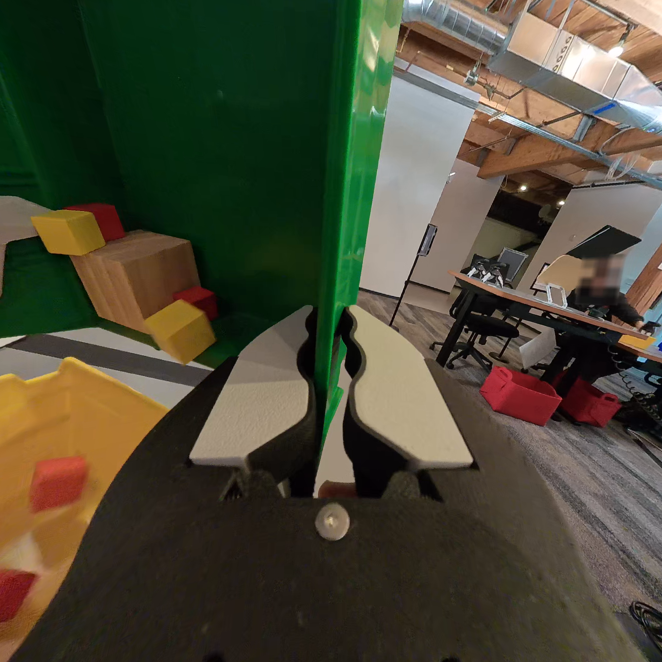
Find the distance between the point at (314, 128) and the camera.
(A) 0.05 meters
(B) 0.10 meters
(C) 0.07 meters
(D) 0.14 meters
D

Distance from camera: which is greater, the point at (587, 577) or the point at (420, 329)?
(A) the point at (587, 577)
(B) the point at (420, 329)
B

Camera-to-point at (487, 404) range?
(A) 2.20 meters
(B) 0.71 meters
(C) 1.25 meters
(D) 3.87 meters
A

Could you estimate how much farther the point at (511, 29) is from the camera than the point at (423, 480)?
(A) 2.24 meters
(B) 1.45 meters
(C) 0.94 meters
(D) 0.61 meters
A

